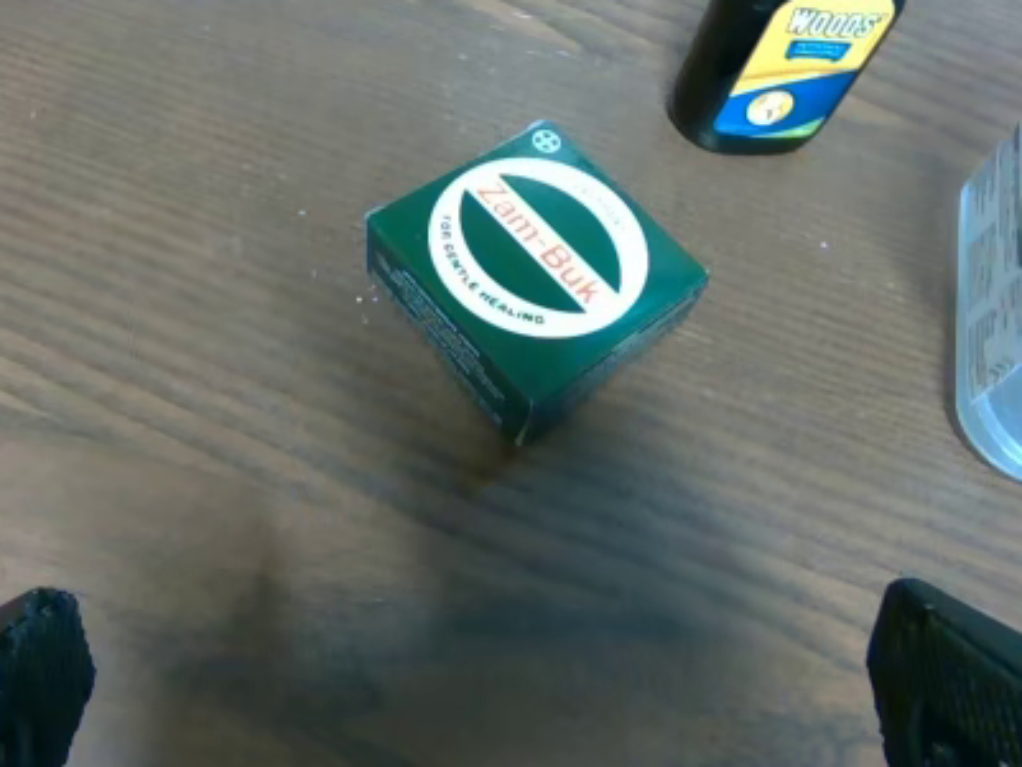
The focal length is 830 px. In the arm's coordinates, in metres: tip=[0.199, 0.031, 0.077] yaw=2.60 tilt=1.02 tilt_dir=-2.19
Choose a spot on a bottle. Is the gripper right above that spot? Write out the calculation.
Bottle: at (806, 3)
Where the gripper would land: (394, 727)
Error right in the picture ≈ 0.097 m
Error up in the picture ≈ 0.173 m
Picture right, in the arm's axes = (cos(yaw), sin(yaw)) = (cos(2.60), sin(2.60)) = (-0.857, 0.516)
Picture up, in the arm's axes = (-sin(yaw), cos(yaw)) = (-0.516, -0.857)
Move = error right × picture right + error up × picture up = 0.097 × (-0.857, 0.516) + 0.173 × (-0.516, -0.857) = (-0.172, -0.098) m
Target = tip + move = (0.199, 0.031) + (-0.172, -0.098) = (0.027, -0.067) m
Length of the move = √((-0.172)² + (-0.098)²) = 0.198 m
Lined up (within 0.02 m)? 0.198 ≥ 0.02, so no
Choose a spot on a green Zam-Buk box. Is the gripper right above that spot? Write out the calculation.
Green Zam-Buk box: at (536, 271)
Where the gripper would land: (394, 727)
Error right in the picture ≈ 0.027 m
Error up in the picture ≈ 0.100 m
Picture right, in the arm's axes = (cos(yaw), sin(yaw)) = (cos(2.60), sin(2.60)) = (-0.857, 0.516)
Picture up, in the arm's axes = (-sin(yaw), cos(yaw)) = (-0.516, -0.857)
Move = error right × picture right + error up × picture up = 0.027 × (-0.857, 0.516) + 0.100 × (-0.516, -0.857) = (-0.075, -0.072) m
Target = tip + move = (0.199, 0.031) + (-0.075, -0.072) = (0.124, -0.041) m
Length of the move = √((-0.075)² + (-0.072)²) = 0.104 m
Lined up (within 0.02 m)? 0.104 ≥ 0.02, so no
